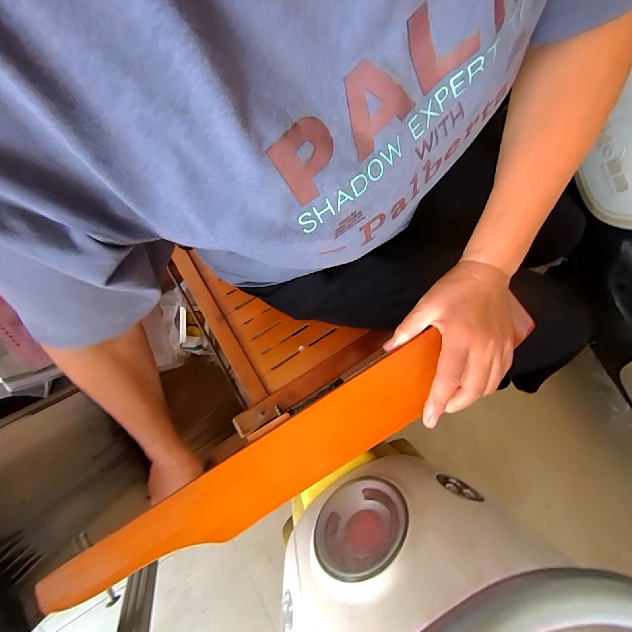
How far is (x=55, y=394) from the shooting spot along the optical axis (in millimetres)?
602

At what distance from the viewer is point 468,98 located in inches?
7.98

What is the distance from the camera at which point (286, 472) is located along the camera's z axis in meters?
0.312

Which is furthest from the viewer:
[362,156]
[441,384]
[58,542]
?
[58,542]

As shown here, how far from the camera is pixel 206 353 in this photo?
80.1 cm

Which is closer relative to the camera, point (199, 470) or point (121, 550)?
point (121, 550)

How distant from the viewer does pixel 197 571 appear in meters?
0.727

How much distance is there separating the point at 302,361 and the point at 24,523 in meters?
0.430

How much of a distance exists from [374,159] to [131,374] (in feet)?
1.152

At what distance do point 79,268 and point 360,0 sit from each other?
0.714 feet

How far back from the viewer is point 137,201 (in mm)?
170

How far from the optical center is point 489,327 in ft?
0.912

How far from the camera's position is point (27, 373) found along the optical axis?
558 millimetres

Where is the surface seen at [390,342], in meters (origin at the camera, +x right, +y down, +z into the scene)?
(0.081, 0.029, 0.328)

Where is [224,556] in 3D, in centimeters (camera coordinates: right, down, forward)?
(-22.4, 58.6, 73.8)

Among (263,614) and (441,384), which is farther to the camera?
(263,614)

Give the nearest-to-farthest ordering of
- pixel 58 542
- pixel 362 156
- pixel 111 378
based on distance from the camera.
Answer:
pixel 362 156 < pixel 111 378 < pixel 58 542

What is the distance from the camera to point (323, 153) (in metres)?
0.177

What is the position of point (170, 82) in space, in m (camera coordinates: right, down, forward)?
(-0.064, -0.104, 0.135)

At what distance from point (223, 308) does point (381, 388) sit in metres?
0.354

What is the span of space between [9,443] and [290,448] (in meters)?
0.473

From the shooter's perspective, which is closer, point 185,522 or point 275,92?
point 275,92

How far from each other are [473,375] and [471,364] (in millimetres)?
12
